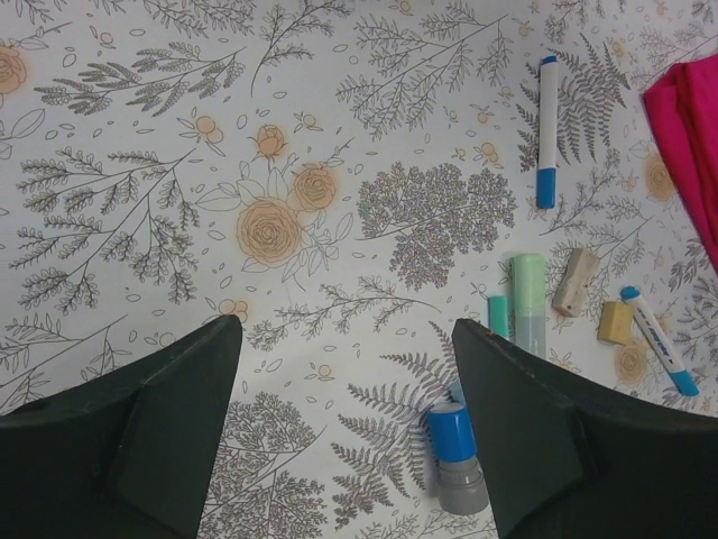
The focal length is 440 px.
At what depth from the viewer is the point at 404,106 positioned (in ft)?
1.005

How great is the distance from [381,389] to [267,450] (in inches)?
3.20

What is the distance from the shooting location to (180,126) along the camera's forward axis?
0.827 ft

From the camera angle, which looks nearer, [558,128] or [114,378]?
[114,378]

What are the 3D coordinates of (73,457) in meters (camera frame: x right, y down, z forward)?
(-0.039, 0.026, 0.062)

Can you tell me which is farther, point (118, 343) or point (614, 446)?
point (118, 343)

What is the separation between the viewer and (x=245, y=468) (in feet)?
0.839

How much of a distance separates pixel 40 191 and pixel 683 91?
506mm

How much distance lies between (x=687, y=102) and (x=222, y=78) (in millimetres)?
407

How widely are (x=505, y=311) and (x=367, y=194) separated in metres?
0.130

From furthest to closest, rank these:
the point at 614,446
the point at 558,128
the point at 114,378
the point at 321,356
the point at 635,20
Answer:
the point at 635,20 → the point at 558,128 → the point at 321,356 → the point at 114,378 → the point at 614,446

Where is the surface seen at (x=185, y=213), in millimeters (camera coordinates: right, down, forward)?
(-94, -34, 251)

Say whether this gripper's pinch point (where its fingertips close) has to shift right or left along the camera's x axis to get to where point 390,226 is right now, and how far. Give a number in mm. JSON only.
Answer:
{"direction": "right", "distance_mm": 29}

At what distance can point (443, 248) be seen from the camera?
0.312m

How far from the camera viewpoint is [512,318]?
0.331 meters

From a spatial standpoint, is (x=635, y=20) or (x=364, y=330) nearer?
(x=364, y=330)

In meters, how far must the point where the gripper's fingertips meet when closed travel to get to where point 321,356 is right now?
0.132

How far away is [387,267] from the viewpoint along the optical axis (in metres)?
0.296

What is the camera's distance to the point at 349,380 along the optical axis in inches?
11.10

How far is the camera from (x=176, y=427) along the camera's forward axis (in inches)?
3.83

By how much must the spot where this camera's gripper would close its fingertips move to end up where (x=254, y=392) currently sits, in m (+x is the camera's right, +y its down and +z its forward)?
(-0.055, 0.052, 0.110)

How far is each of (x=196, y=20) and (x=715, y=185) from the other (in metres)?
0.457

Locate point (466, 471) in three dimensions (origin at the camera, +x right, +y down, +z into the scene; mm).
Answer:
(74, 125, 278)

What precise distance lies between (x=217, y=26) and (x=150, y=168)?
9.7 centimetres

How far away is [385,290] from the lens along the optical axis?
29.4 cm

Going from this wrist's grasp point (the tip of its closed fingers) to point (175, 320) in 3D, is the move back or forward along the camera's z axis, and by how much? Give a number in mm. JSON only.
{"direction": "forward", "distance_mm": 97}

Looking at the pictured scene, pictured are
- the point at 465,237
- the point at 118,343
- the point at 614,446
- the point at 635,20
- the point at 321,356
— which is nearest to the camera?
the point at 614,446
